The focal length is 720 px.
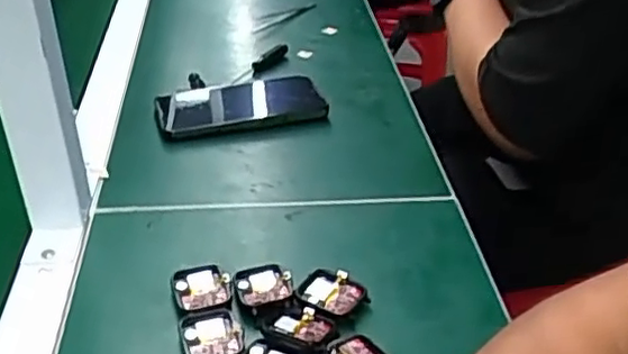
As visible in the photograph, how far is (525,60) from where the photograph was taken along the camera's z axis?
70.9 centimetres

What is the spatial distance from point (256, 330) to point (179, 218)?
153 mm

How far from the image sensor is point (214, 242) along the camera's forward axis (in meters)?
0.546

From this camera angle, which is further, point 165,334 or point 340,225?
point 340,225

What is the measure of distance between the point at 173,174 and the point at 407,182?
8.14 inches

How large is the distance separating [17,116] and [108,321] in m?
0.156

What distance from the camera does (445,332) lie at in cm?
48.0

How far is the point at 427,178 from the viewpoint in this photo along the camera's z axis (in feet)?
2.089

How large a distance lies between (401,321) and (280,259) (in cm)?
10.2

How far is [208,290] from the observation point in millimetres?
492

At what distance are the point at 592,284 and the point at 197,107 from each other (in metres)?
0.483

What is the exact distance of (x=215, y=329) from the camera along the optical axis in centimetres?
46.2

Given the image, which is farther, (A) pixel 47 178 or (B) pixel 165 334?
(A) pixel 47 178

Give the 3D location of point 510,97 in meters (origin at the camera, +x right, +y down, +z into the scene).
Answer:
(0.194, -0.078, 0.719)

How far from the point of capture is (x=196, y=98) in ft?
2.538

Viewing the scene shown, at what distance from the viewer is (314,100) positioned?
76.4 cm

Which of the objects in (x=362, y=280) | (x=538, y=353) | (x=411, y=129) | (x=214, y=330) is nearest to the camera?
(x=538, y=353)

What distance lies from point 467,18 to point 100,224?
1.608 feet

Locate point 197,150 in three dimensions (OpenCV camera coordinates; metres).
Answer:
(-0.111, -0.025, 0.682)

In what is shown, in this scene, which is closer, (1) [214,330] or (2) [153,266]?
(1) [214,330]

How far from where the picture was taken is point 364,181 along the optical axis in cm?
63.1

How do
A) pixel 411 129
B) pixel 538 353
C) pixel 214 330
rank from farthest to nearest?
1. pixel 411 129
2. pixel 214 330
3. pixel 538 353

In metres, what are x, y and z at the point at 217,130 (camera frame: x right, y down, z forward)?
(-0.093, -0.044, 0.696)
